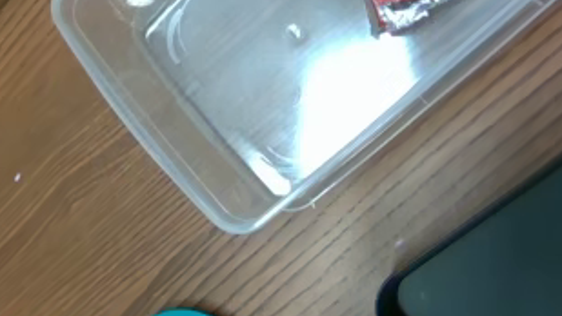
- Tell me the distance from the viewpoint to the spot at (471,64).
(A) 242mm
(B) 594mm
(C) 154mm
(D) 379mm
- D
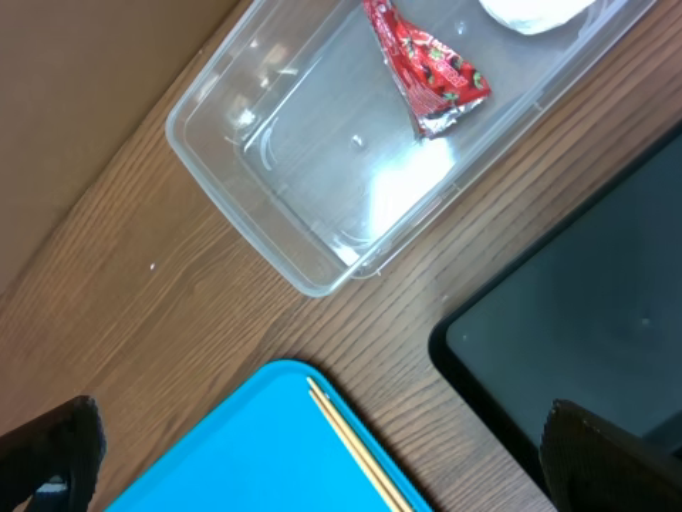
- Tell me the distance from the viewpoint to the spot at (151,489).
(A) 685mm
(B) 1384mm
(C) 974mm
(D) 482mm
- D
